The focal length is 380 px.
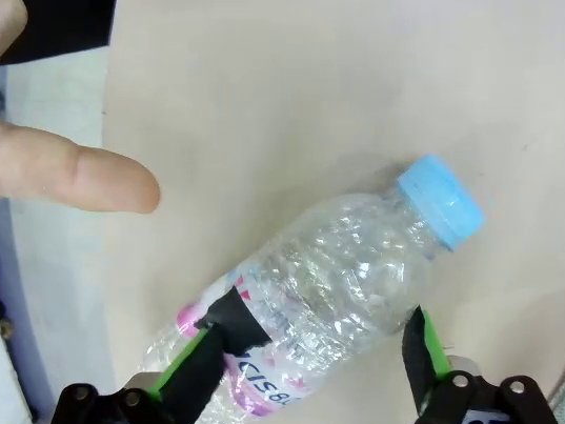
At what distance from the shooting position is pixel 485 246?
150mm

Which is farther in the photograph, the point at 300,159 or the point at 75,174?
the point at 300,159

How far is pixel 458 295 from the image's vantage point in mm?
158

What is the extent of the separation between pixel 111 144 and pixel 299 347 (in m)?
0.121

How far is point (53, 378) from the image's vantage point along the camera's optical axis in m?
1.578

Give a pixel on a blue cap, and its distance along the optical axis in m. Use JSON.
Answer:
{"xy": [441, 202], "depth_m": 0.111}

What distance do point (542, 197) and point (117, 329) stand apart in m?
0.228

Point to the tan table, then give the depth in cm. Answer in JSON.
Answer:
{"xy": [370, 72], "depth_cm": 13.7}

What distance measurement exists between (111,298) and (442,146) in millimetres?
180

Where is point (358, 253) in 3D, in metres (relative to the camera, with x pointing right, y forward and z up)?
(0.024, 0.121, -0.013)

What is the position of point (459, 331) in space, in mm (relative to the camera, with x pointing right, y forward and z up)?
(85, 164, -57)

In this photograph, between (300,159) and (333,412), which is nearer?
(300,159)

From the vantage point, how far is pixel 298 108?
0.478 ft

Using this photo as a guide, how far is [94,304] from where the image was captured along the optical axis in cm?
135.7

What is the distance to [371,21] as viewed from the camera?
13.1 cm

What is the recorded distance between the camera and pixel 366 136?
0.145 meters

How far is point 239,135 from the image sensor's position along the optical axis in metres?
0.153

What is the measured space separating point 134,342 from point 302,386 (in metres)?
0.113

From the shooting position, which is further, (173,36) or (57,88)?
(57,88)
